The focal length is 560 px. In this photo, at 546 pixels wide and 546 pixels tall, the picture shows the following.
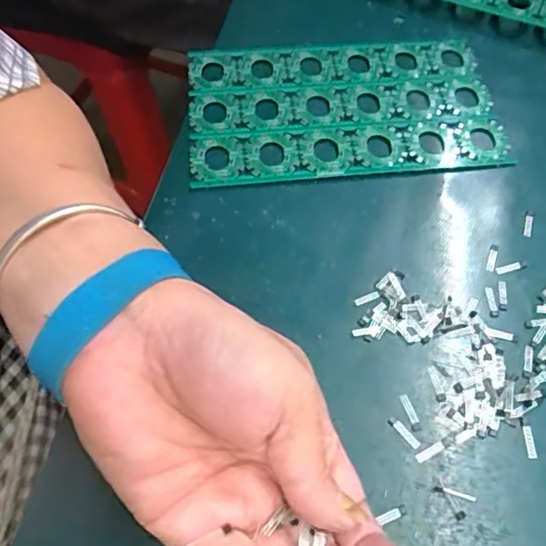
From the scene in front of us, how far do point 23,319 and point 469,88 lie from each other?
12.83 inches

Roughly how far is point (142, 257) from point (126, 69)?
0.738 m

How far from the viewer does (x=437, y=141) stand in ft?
1.187

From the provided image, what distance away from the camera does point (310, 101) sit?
379 mm

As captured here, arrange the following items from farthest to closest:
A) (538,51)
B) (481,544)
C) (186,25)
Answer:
1. (186,25)
2. (538,51)
3. (481,544)

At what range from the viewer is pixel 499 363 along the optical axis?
0.923ft

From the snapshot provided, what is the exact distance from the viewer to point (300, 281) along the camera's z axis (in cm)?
30.9

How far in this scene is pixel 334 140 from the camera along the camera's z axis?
1.183ft

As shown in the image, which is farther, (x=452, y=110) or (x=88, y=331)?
(x=452, y=110)

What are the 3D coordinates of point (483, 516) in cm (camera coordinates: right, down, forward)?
(9.3, 10.7, 24.6)

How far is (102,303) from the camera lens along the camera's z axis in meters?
0.201

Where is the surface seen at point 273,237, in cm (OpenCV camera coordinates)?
(0.1, -2.1, 32.4)

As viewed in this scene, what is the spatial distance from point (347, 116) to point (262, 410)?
241mm

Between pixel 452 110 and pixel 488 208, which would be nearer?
pixel 488 208

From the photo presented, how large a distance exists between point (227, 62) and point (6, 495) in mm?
296

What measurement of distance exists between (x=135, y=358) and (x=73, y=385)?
23 millimetres

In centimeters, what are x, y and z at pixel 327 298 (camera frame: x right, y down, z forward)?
(3.0, 1.4, 30.3)

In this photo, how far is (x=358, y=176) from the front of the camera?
0.347 m

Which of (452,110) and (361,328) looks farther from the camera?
(452,110)

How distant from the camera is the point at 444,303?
0.299 meters

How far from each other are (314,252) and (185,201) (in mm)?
85

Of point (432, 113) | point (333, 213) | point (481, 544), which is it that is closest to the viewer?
point (481, 544)

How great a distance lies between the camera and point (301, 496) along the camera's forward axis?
0.201 meters
